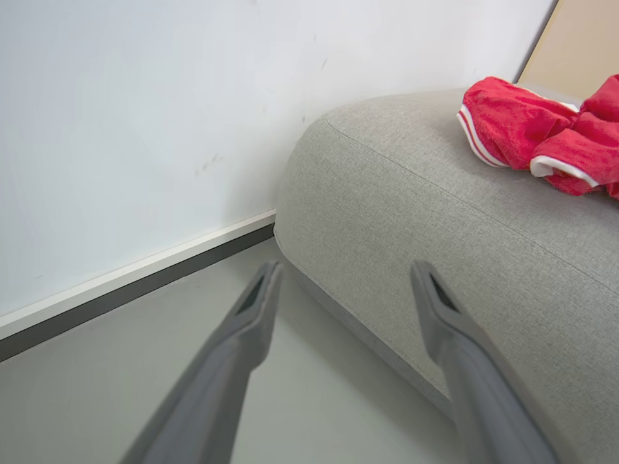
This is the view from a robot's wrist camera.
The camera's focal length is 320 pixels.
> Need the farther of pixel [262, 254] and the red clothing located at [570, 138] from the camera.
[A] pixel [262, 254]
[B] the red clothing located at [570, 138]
A
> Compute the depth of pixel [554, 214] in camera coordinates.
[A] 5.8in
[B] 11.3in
B
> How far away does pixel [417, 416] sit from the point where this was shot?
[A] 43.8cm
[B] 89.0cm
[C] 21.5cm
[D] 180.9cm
A
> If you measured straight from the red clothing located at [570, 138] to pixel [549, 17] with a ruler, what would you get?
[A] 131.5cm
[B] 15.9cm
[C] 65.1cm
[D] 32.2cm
A
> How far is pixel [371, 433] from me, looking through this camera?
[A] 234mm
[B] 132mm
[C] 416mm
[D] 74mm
C
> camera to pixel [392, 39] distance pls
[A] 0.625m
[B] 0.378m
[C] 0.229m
A
